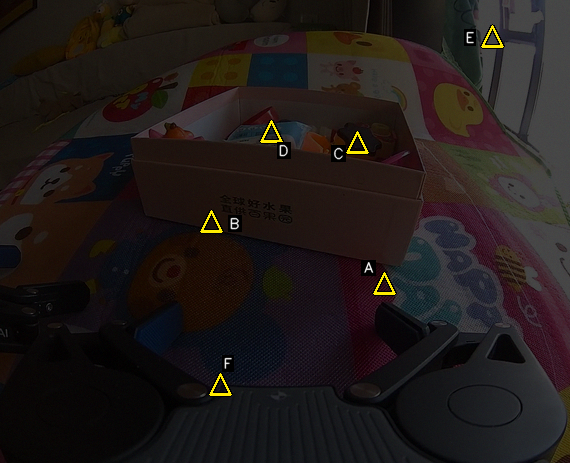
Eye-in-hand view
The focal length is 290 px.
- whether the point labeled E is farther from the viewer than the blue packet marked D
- Yes
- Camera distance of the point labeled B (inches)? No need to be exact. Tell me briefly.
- 8 inches from the camera.
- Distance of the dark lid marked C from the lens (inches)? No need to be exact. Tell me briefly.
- That's 9 inches.
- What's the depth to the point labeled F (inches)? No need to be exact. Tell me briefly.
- Depth: 5 inches.
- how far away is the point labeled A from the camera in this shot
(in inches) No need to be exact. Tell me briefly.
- Maybe 7 inches.
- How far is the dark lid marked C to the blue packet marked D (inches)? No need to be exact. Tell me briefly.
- Best guess: 3 inches.
